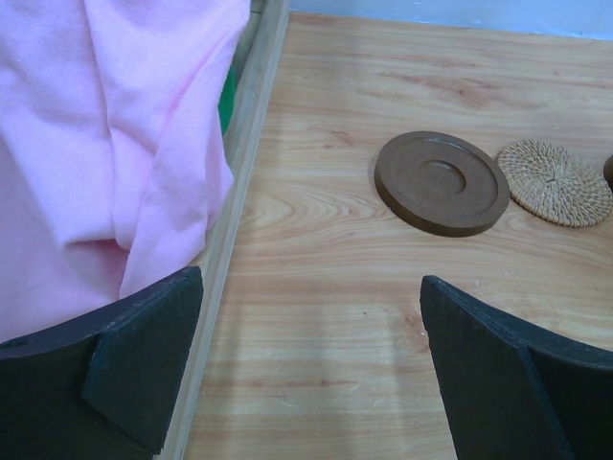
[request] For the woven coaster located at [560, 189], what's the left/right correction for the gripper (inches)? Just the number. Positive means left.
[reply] -8
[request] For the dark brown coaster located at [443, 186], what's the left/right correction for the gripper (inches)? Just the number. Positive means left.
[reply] -4
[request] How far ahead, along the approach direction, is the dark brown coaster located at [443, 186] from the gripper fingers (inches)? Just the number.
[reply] 6
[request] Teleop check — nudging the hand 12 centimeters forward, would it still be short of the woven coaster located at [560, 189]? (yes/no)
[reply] yes
